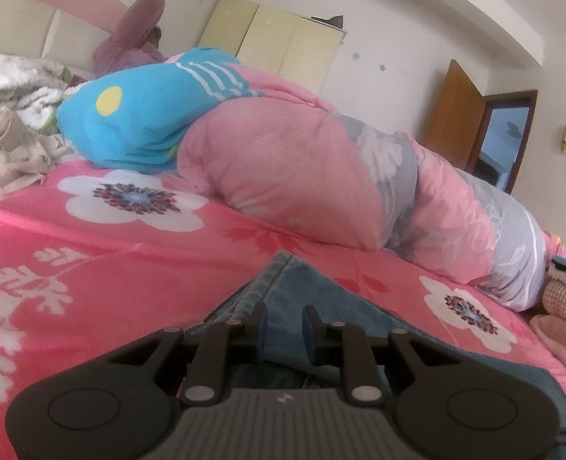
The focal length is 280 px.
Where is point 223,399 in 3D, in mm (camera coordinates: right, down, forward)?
(-14, 41, 58)

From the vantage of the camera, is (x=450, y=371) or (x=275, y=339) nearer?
(x=450, y=371)

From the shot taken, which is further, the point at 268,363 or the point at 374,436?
the point at 268,363

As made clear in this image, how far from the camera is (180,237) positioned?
32.2cm

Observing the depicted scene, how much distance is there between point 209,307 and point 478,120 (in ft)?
9.991

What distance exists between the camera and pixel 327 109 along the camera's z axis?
0.596 metres

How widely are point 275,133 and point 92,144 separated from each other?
32.5 cm

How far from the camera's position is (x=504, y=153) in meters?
2.344

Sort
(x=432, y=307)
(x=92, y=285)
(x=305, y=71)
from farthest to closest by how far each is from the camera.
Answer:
(x=305, y=71) > (x=432, y=307) > (x=92, y=285)

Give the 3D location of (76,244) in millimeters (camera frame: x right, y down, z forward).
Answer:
(-190, 11, 210)

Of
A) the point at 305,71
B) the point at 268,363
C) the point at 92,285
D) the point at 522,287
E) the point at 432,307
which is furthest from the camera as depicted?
the point at 305,71

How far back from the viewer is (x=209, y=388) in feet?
0.198

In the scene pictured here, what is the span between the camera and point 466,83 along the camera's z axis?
6.273 feet

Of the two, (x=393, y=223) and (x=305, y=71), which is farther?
(x=305, y=71)

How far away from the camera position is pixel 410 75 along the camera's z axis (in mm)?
2180

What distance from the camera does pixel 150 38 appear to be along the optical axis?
810mm

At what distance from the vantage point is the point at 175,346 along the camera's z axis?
0.264 ft

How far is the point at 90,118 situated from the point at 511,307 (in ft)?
3.392

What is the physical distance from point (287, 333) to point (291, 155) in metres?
0.332

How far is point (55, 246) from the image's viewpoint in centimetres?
19.1

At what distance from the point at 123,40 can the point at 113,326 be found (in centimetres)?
102.6

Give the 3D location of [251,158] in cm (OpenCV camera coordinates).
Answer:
(-4.8, -11.0, 42.4)

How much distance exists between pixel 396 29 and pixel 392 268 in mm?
2596
